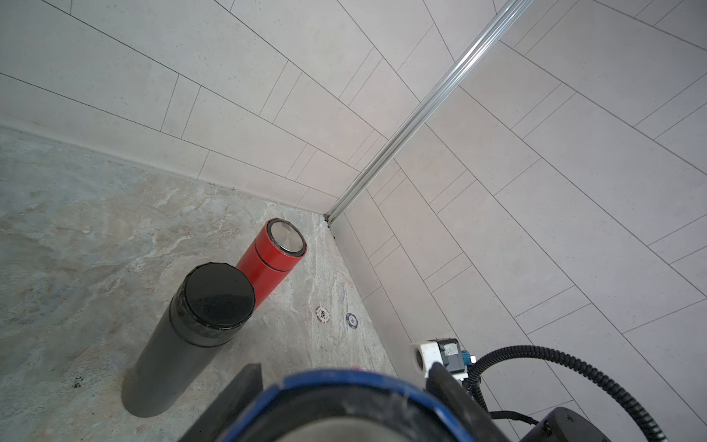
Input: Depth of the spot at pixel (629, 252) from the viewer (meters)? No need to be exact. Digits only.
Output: 0.44
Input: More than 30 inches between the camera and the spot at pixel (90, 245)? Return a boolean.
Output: false
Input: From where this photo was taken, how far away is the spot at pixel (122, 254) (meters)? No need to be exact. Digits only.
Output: 0.39
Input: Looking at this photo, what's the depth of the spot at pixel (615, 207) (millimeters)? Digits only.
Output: 455
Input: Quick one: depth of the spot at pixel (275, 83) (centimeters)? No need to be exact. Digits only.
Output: 52
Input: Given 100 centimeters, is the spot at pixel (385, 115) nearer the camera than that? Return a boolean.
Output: true
